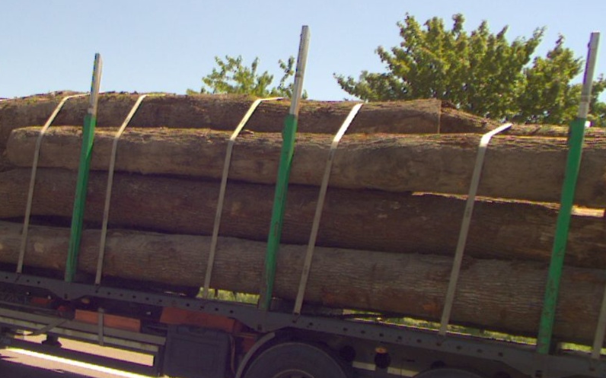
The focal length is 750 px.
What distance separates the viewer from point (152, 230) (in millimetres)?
8421

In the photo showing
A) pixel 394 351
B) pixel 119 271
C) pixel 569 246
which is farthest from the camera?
pixel 119 271

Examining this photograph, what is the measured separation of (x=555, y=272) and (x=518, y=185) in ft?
2.29

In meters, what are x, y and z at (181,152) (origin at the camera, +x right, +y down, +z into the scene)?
(-1.17, -0.35, 7.24)

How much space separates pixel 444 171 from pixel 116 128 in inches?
130

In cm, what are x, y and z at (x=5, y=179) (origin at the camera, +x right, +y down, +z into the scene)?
(-335, -13, 813)

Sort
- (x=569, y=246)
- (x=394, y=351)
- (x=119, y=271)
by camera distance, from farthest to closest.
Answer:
(x=119, y=271)
(x=394, y=351)
(x=569, y=246)

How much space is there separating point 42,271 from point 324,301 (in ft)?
10.6

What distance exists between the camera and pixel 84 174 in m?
7.80

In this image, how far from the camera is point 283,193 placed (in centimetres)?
707

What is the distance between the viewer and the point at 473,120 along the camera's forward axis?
684 centimetres

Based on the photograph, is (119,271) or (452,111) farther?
(119,271)

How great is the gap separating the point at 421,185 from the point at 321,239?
993mm

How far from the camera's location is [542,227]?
6.39 metres

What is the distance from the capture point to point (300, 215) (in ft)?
22.7

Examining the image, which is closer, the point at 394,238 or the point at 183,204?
the point at 394,238

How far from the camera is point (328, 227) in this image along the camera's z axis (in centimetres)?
687

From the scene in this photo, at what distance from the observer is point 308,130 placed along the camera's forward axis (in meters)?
7.28

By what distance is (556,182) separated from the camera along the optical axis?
6177 mm

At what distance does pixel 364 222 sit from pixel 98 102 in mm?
3290

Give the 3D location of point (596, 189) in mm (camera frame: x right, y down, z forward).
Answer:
(2115, 24, 6097)

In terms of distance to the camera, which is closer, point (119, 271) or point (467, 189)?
point (467, 189)

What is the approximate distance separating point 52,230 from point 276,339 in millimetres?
2810
